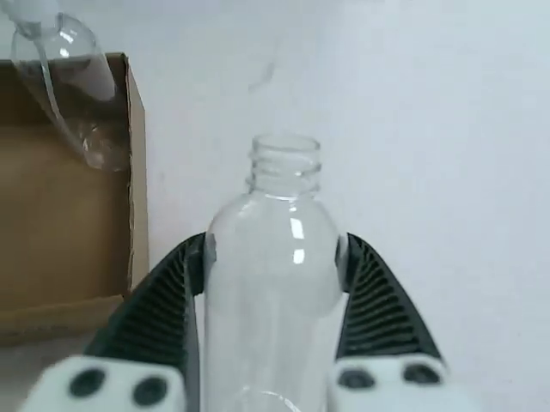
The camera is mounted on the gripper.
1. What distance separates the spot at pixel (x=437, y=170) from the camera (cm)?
30.7cm
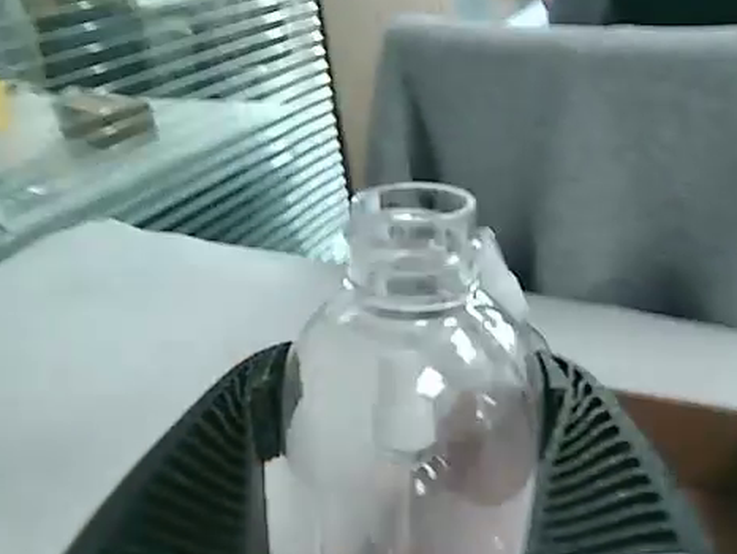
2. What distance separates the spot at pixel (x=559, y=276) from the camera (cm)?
58.9cm
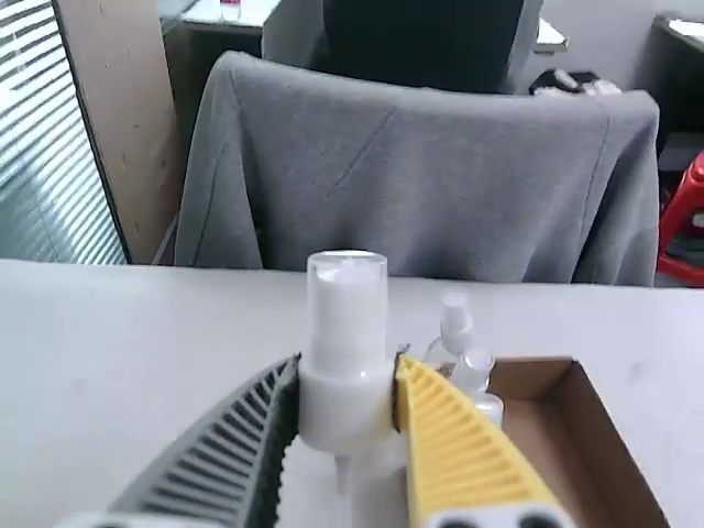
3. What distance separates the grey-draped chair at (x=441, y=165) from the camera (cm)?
54.5cm
